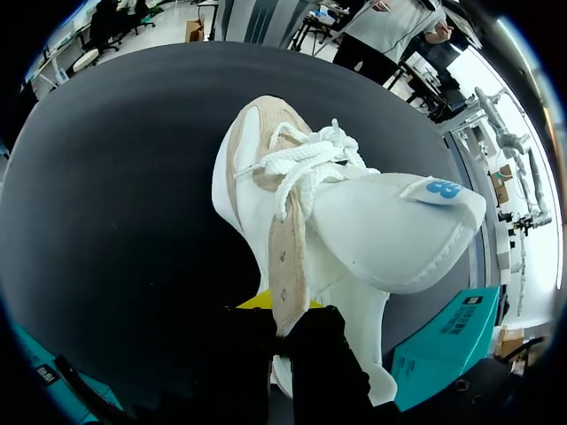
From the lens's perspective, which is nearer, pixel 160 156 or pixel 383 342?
pixel 160 156

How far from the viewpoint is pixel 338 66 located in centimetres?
37.4

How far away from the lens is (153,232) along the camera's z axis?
0.534 feet

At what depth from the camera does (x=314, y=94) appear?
0.293 m

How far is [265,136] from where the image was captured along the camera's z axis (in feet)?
0.413

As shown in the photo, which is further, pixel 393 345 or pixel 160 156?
pixel 393 345

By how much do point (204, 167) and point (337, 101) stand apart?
288 mm

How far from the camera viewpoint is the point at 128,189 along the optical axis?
0.162 m

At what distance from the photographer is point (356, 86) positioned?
36.2 cm

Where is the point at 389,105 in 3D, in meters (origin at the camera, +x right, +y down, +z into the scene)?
(0.303, -0.314, 0.395)

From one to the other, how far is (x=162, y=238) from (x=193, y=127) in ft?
0.480

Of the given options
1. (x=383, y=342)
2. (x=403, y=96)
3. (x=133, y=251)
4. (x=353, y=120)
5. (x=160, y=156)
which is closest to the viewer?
(x=133, y=251)

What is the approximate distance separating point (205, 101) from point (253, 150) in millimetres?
181

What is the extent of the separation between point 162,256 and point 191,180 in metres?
0.089

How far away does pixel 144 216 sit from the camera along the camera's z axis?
0.163 metres

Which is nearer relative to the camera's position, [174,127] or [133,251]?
[133,251]

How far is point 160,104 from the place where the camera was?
0.198 meters

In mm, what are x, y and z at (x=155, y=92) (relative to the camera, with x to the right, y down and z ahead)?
(-205, -202, 200)

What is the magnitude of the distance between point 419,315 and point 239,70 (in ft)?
1.849

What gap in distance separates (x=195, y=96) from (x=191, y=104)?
0.022 metres

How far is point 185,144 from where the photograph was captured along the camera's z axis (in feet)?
0.645

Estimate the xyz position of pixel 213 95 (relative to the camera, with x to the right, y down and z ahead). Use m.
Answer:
(-0.105, -0.186, 0.228)

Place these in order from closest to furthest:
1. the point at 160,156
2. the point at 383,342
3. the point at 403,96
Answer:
the point at 160,156 → the point at 383,342 → the point at 403,96
